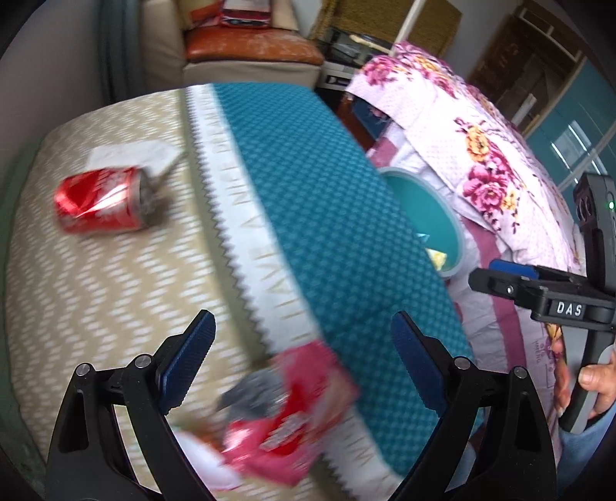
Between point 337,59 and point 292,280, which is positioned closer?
point 292,280

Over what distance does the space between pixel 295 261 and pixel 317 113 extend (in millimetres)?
274

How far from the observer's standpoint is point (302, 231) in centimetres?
23.2

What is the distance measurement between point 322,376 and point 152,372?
0.109 metres

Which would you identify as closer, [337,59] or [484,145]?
[484,145]

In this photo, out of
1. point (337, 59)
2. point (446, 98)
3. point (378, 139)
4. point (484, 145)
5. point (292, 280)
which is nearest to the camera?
point (292, 280)

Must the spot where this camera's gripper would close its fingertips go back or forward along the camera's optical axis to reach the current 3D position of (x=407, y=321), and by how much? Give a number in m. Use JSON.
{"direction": "back", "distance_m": 0.035}

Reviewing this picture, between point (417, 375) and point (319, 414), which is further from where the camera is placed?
point (319, 414)

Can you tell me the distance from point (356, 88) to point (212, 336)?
86.6 centimetres

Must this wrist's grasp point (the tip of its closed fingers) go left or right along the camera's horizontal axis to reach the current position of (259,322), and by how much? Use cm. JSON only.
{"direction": "left", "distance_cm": 3.3}

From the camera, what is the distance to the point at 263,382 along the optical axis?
129 mm

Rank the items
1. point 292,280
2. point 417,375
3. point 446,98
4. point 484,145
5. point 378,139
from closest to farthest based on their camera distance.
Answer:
point 417,375
point 292,280
point 484,145
point 446,98
point 378,139

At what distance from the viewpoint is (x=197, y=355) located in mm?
87

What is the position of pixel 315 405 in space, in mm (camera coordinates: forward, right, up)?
(127, 9, -98)

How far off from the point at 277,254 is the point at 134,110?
33.4 cm

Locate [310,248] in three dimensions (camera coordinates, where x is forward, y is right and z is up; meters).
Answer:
(0.226, 0.009, 0.002)

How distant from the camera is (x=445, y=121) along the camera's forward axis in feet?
1.489

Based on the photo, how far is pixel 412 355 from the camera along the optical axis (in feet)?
0.278

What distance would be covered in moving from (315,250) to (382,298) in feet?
0.271

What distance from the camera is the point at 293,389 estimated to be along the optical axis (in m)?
0.129

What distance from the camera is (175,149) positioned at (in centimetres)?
22.8

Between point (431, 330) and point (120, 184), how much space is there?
0.328 metres

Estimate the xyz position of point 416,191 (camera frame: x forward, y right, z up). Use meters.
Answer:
(0.463, 0.252, 0.130)

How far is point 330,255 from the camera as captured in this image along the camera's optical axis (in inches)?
8.97

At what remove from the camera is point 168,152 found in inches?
8.68

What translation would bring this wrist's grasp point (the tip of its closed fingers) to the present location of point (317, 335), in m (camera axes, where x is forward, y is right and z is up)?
(0.057, 0.013, -0.035)

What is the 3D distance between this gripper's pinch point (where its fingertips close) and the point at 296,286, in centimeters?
7.3
